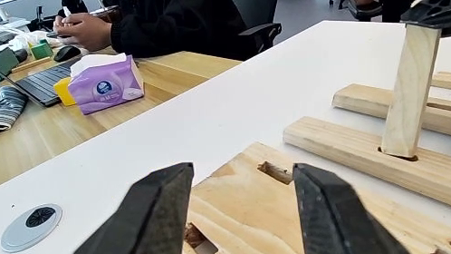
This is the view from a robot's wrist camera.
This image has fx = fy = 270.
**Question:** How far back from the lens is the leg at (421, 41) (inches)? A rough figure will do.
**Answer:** 8 inches

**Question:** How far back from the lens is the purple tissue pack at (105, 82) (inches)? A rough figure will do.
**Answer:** 20 inches

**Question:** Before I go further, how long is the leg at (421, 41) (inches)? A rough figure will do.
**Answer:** 4 inches

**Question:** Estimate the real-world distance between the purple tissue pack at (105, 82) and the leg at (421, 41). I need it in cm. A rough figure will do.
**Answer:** 49 centimeters

